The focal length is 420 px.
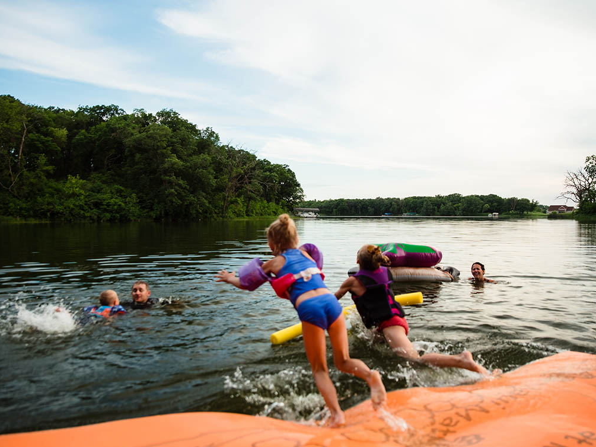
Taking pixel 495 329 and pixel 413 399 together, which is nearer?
pixel 413 399

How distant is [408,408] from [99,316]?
5.35m

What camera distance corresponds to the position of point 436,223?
2162 inches

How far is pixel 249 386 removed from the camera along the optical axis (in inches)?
182

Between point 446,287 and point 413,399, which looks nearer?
point 413,399

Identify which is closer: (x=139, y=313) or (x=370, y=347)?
(x=370, y=347)

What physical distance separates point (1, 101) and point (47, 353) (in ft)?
184

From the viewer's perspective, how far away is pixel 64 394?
436 cm

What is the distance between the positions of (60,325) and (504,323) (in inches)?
282

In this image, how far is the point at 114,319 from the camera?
7.08m

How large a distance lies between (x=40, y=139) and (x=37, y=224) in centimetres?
1941

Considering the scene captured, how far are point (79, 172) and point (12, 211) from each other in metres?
18.0

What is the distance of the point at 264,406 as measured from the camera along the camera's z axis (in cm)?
422

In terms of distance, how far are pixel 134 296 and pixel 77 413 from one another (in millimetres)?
3977

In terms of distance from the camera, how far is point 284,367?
513 cm

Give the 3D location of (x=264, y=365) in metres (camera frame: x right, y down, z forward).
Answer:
(-0.42, 1.76, 5.20)

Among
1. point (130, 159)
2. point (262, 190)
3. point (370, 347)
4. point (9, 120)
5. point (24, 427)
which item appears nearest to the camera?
point (24, 427)

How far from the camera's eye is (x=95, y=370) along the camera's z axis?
5005mm

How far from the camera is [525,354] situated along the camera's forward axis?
556cm

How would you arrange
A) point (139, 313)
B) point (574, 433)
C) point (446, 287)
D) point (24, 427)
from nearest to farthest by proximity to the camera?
point (574, 433), point (24, 427), point (139, 313), point (446, 287)

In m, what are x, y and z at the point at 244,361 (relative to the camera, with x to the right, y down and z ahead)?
(-0.67, 1.75, 5.30)

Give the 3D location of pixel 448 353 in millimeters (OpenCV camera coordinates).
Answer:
(2075, 1799, 5749)

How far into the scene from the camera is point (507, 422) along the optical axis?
11.2 ft
